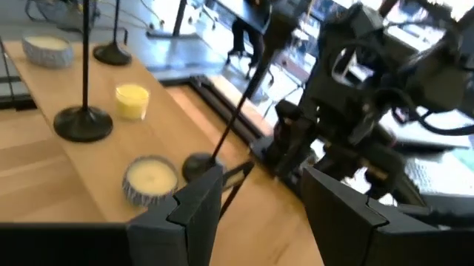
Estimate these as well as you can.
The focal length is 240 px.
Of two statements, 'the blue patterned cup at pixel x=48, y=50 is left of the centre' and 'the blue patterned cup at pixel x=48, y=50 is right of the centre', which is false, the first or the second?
the second
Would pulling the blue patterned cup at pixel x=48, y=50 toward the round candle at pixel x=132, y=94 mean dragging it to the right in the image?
yes
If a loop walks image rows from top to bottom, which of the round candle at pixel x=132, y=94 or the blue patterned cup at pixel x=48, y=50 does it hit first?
the blue patterned cup
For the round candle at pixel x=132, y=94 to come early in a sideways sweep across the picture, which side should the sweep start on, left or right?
left
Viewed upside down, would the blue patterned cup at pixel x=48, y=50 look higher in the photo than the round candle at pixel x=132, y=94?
no
